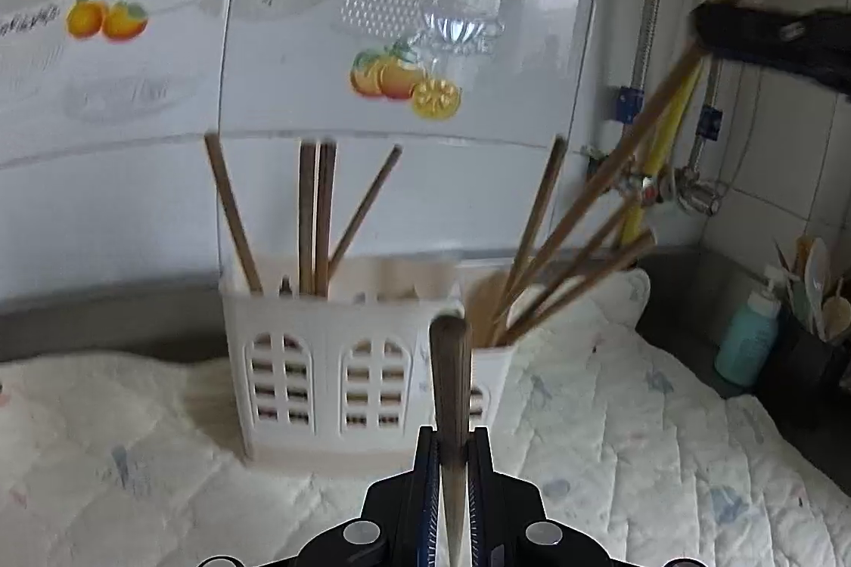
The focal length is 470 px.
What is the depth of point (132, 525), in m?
0.236
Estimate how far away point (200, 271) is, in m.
0.332
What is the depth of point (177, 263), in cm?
31.9
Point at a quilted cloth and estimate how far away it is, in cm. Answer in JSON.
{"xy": [96, 474], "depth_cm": 25.9}
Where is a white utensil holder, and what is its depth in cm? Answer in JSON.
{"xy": [331, 378], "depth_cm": 28.6}
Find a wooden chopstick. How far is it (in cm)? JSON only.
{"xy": [218, 167], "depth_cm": 19.2}
